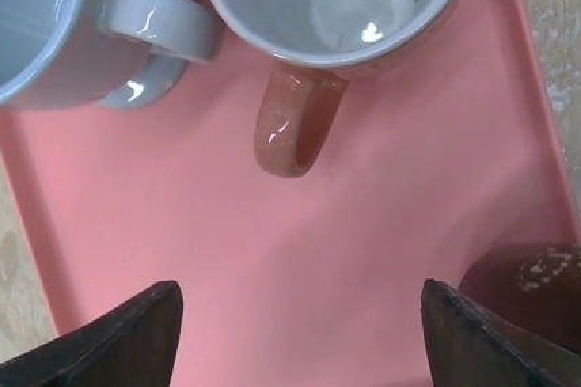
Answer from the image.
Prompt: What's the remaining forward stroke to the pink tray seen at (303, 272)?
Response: 4.7 cm

